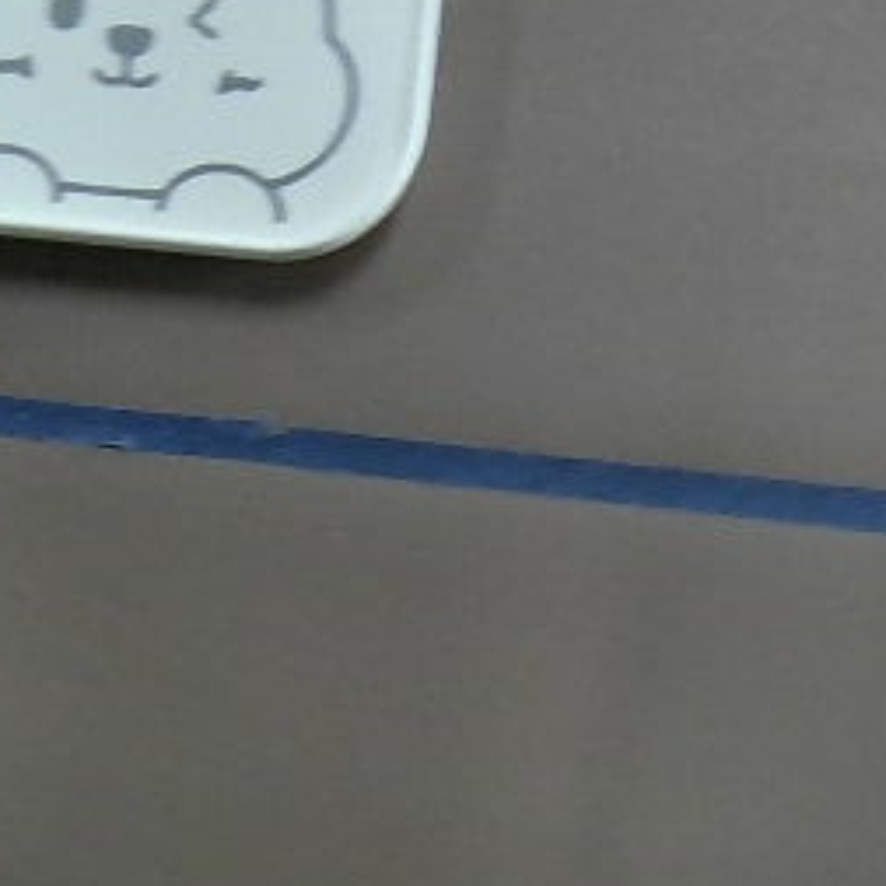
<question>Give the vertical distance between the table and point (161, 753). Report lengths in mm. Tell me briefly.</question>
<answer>Measured up from the table, point (161, 753) is at 0 mm.</answer>
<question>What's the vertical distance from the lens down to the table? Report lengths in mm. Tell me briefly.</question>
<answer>The camera is 373 mm above the table.</answer>
